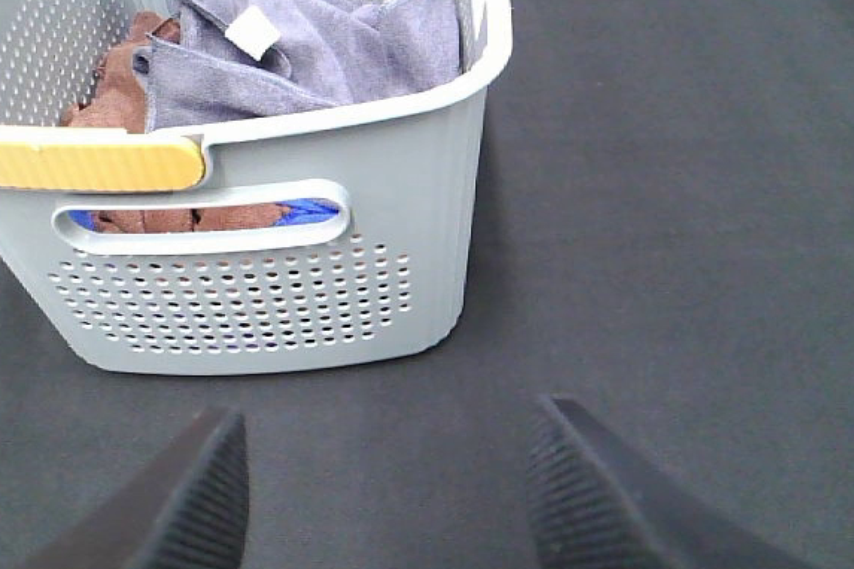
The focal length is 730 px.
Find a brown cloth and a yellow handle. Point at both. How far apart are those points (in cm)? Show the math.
Brown cloth: pixel (115, 78), depth ≈ 48.8 cm
Yellow handle: pixel (55, 161), depth ≈ 26.7 cm
Difference across the image ≈ 10.2 cm
Depth difference = 48.8 − 26.7 = 22.1 cm
Distance = √(difference across the image² + depth difference²) = √(10.2² + 22.1²) = 24.3 cm
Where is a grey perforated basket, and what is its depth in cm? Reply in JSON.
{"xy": [279, 309], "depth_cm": 35.6}
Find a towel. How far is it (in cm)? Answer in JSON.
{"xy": [310, 42], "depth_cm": 46.9}
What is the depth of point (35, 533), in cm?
36.8
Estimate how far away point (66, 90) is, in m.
0.46
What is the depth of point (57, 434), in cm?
40.2
